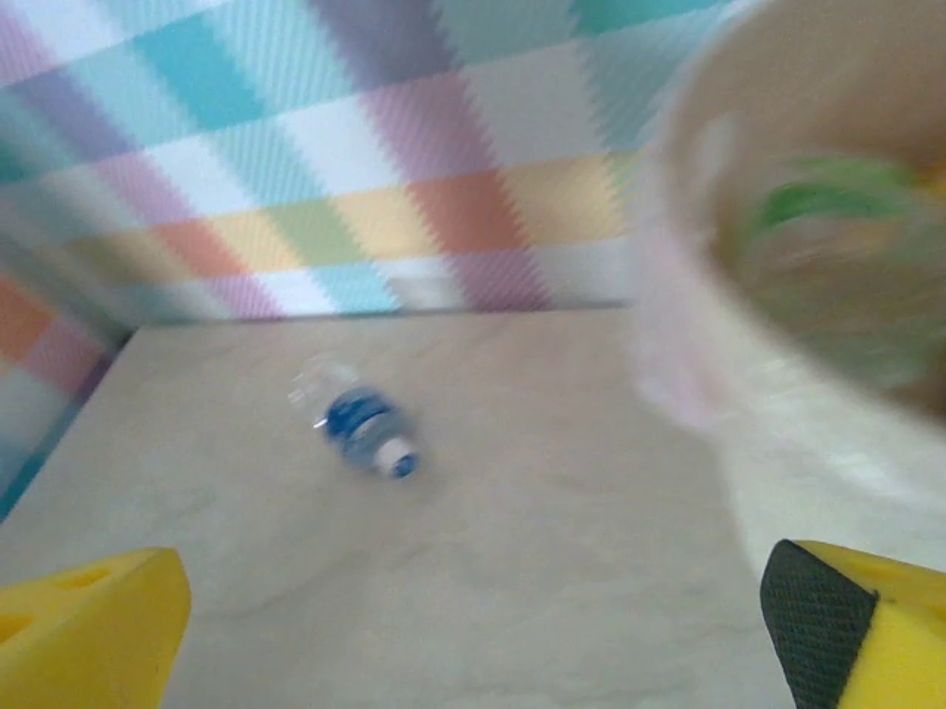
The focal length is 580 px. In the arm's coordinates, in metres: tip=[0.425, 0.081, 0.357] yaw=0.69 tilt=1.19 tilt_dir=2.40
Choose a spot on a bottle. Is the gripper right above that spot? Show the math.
Bottle: at (362, 430)
Spot straight below the gripper: below the image
Gap right in the image ≈ -0.196 m
Gap up in the image ≈ 0.245 m
Image right, in the arm's axes = (cos(yaw), sin(yaw)) = (cos(0.69), sin(0.69)) = (0.771, 0.637)
Image up, in the arm's axes = (-sin(yaw), cos(yaw)) = (-0.637, 0.771)
Move = gap right × image right + gap up × image up = -0.196 × (0.771, 0.637) + 0.245 × (-0.637, 0.771) = (-0.307, 0.064) m
Goal = tip + move = (0.425, 0.081) + (-0.307, 0.064) = (0.118, 0.145) m
Distance to move = √((-0.307)² + 0.064²) = 0.314 m
Lined up (within 0.02 m)? 0.314 ≥ 0.02, so no
